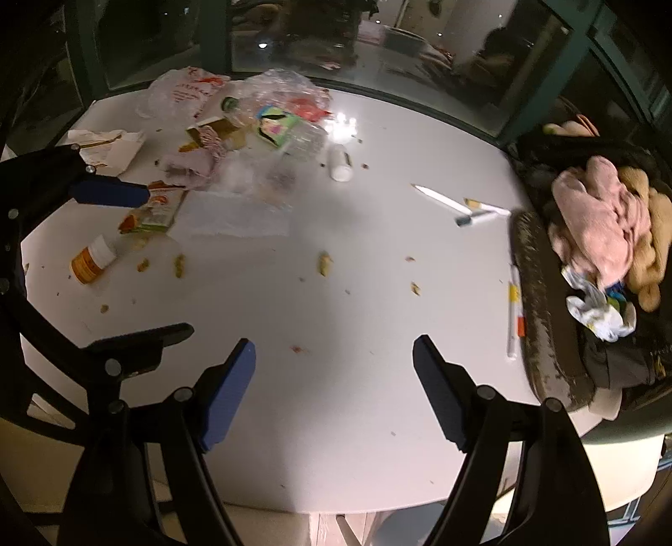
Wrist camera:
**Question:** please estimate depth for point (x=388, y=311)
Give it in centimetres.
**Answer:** It's about 30.2 cm away.

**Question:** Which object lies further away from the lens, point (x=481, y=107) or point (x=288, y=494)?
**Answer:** Point (x=481, y=107) is further.

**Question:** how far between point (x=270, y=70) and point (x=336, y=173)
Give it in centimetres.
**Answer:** 26.7 cm or so.

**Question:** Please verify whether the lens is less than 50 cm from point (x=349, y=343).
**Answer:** Yep

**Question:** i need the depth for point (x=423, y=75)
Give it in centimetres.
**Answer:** About 45.6 cm.

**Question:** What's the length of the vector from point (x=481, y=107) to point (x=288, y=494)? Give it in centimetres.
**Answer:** Approximately 87.1 cm.

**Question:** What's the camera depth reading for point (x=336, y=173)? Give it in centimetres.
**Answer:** About 35.8 cm.

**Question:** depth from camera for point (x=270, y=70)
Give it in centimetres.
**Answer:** The depth is 35.7 cm.

